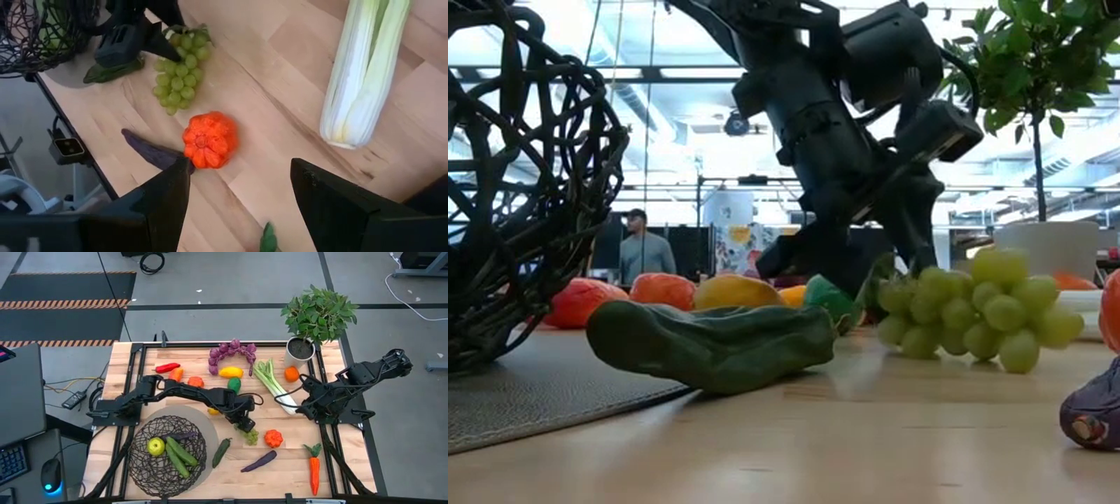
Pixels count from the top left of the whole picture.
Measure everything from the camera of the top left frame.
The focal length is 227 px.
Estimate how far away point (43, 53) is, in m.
0.381
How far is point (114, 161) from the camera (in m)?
0.433
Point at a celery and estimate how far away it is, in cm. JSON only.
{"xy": [364, 70], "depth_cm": 22.7}
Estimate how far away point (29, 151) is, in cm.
199.0
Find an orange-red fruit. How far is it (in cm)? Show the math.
Pixel: (208, 138)
Endpoints: (211, 112), (211, 167)
Apparent size = 167 - 112 = 55 px
Actual size: about 7.2 cm
Depth = focal length * actual size / apparent size = 227 * 7.2 / 55 = 29.7 cm
